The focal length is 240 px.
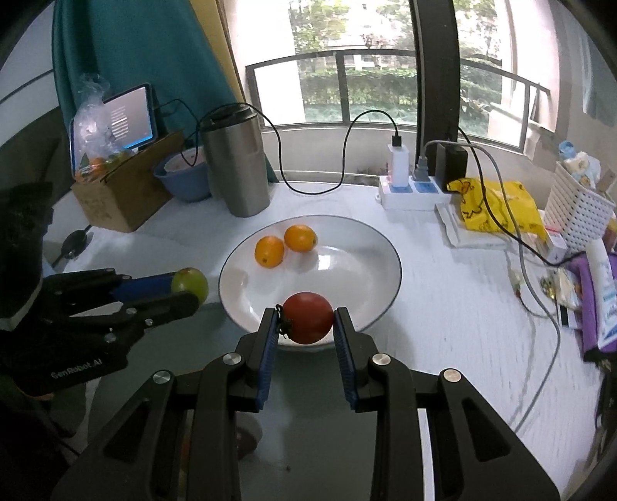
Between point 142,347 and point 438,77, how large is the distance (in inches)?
22.11

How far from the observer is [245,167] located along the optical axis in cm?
31.6

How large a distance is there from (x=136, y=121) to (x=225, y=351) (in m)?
0.547

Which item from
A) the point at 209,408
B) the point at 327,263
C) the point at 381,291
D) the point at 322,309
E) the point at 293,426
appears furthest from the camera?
the point at 327,263

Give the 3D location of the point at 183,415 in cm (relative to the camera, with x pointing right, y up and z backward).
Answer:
(-4.3, -5.8, -6.1)

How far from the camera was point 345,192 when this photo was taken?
1.283ft

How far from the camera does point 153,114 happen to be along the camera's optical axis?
40.4 cm

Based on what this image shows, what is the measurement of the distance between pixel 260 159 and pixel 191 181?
150 millimetres

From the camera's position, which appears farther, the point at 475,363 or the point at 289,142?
the point at 289,142

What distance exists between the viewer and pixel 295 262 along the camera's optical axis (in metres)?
0.269

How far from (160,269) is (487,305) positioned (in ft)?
1.344

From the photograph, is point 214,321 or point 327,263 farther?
point 327,263

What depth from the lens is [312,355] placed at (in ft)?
0.609

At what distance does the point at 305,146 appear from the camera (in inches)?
72.76

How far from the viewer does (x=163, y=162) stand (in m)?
0.416

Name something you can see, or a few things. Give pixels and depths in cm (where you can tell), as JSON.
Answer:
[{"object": "red tomato", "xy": [309, 318], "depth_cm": 11.1}, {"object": "yellow bag", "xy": [498, 208], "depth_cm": 20.9}, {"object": "white basket", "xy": [579, 208]}, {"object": "white plate", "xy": [359, 247], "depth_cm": 26.3}, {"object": "steel tumbler", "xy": [235, 162], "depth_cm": 30.7}]

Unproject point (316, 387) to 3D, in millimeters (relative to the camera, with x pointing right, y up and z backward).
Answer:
(8, -106, -164)

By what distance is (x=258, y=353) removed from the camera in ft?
0.271
